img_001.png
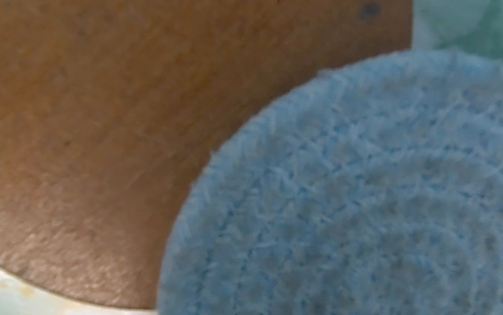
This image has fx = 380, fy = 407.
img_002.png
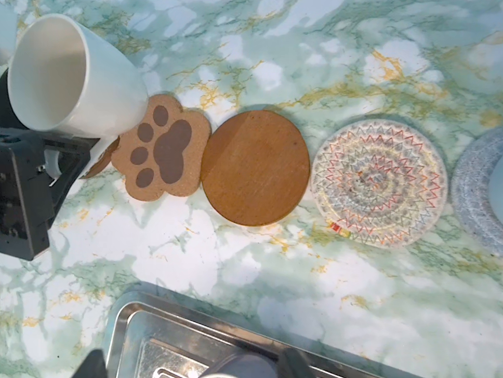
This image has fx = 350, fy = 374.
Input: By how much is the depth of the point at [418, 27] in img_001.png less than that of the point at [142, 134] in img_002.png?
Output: 12.0 inches
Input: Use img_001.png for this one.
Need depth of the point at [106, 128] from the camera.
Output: 3.1 inches
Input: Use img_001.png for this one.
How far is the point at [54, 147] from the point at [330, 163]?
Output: 2.3 inches
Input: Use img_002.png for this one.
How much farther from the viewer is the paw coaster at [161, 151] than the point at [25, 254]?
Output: 8.0 inches
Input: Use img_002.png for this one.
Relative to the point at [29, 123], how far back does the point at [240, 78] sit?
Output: 5.6 inches
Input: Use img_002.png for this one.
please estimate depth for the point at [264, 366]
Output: 11.9 inches
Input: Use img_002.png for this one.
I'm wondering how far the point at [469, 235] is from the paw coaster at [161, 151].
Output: 11.3 inches
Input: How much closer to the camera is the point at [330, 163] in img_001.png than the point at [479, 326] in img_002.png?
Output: 9.4 inches
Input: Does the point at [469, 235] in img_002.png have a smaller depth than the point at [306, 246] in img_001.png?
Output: no
